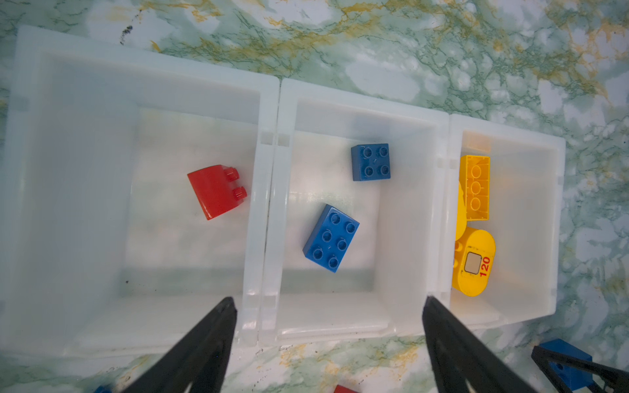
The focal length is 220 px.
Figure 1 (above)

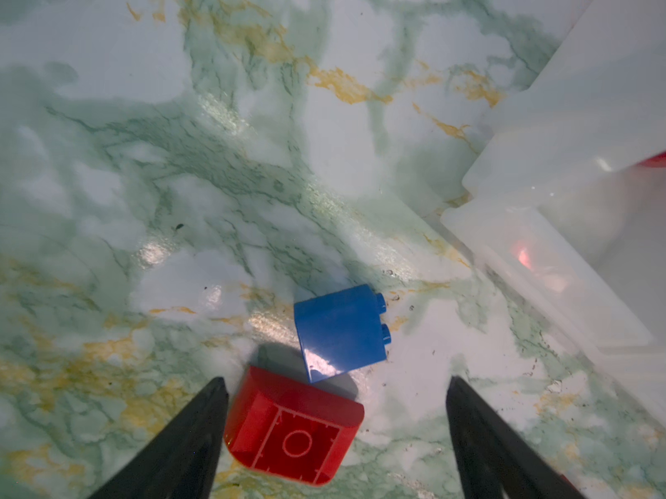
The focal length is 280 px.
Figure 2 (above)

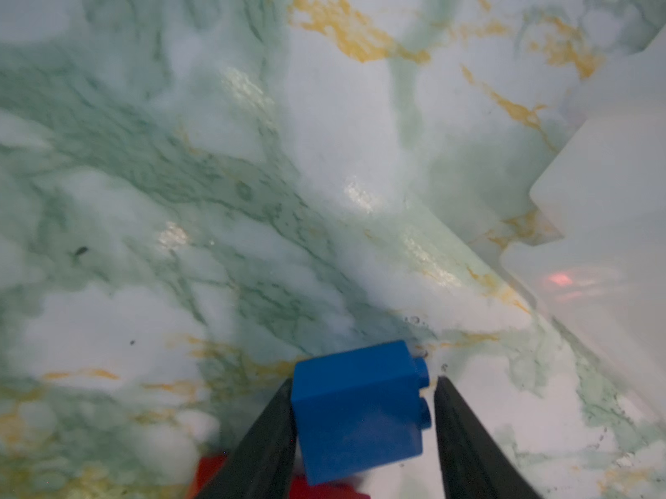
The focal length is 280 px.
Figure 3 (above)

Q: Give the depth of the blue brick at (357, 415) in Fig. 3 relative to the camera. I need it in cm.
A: About 8.7 cm.
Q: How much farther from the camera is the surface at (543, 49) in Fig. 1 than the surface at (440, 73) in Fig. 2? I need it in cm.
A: 16.3 cm.
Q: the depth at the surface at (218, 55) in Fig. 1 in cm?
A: About 19.4 cm.
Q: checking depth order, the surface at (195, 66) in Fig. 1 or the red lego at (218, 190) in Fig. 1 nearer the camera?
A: The surface at (195, 66) in Fig. 1.
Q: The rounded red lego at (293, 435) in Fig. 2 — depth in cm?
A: About 13.3 cm.
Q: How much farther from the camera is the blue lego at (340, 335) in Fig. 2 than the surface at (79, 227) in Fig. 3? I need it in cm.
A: 4.7 cm.
